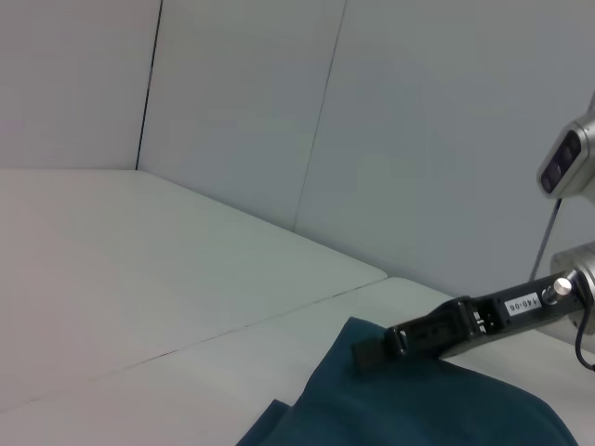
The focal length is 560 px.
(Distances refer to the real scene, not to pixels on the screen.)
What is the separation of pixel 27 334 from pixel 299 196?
1.845ft

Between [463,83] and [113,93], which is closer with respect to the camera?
[463,83]

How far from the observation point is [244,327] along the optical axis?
561 millimetres

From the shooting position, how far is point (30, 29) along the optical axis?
2.912 feet

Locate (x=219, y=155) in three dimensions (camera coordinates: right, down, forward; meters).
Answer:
(-0.131, -0.132, 1.043)

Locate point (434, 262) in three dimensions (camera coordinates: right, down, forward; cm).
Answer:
(21.1, 5.2, 83.2)

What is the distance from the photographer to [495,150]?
77.0 cm

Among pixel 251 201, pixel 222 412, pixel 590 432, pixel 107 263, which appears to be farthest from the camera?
pixel 251 201

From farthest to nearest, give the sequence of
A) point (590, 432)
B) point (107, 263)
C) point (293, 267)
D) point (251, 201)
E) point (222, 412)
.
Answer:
point (251, 201) > point (293, 267) > point (107, 263) > point (590, 432) > point (222, 412)

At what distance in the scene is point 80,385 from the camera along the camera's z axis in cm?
41.0

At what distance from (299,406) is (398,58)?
57.6cm

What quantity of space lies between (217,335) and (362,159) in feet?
1.464

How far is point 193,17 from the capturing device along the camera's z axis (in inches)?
41.04

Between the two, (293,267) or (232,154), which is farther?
(232,154)

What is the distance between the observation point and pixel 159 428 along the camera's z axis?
1.251ft

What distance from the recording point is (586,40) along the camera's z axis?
0.698 metres

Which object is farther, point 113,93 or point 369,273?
point 113,93

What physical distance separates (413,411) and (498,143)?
0.444 meters

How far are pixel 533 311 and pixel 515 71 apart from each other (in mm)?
421

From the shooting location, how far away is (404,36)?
32.61 inches

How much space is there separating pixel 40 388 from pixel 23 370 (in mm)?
27

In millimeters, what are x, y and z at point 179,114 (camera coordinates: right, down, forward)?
(-212, -215, 1084)

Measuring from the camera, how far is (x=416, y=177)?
835 millimetres
